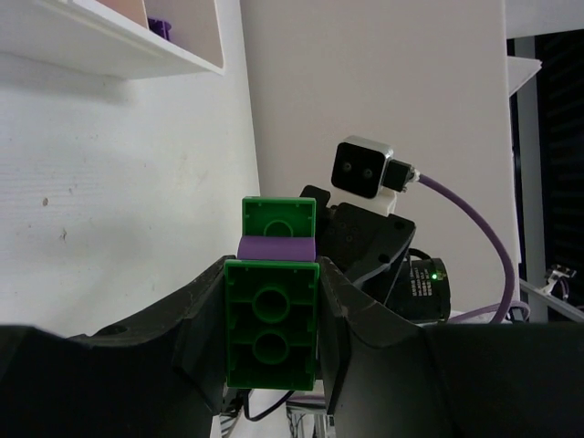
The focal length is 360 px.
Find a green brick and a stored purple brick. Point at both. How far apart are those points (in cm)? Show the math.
Green brick: pixel (270, 296), depth ≈ 12.9 cm
Stored purple brick: pixel (254, 246), depth ≈ 13.4 cm
Difference across the image ≈ 1.9 cm
Depth difference = 13.4 - 12.9 = 0.5 cm
Total distance = √(difference across the image² + depth difference²) = √(1.9² + 0.5²) = 2.0 cm
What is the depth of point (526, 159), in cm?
348.9
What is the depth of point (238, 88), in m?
0.690
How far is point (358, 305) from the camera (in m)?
0.091
